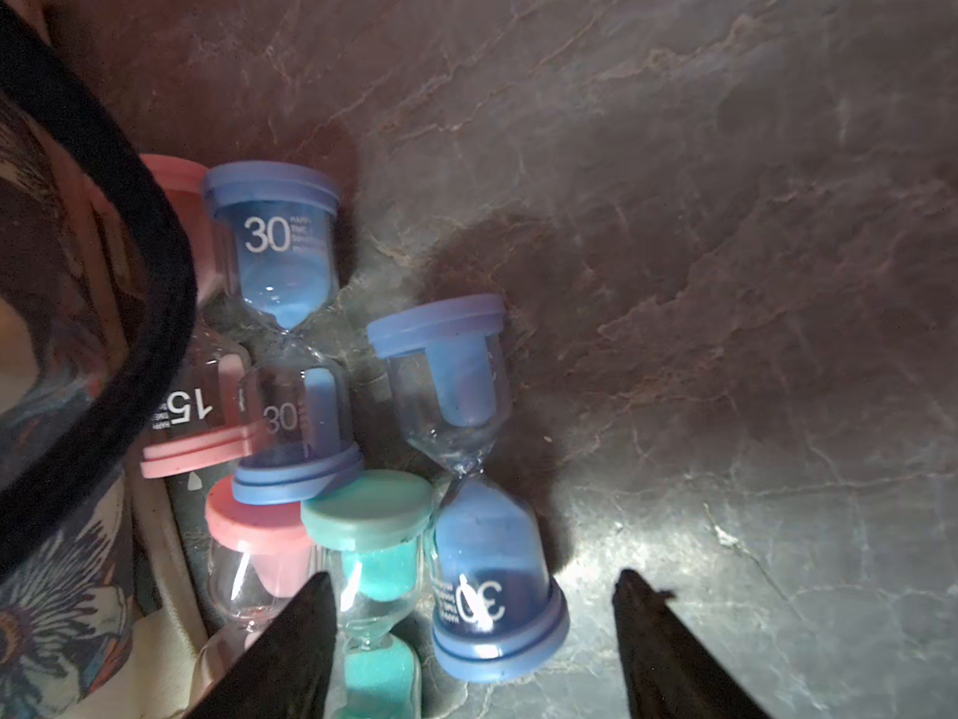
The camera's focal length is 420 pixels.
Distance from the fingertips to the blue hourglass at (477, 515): 3 centimetres.
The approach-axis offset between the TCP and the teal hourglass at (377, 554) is 3 centimetres.
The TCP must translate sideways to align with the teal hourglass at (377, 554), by 3 centimetres to the left.
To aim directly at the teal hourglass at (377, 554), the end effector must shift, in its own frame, down.
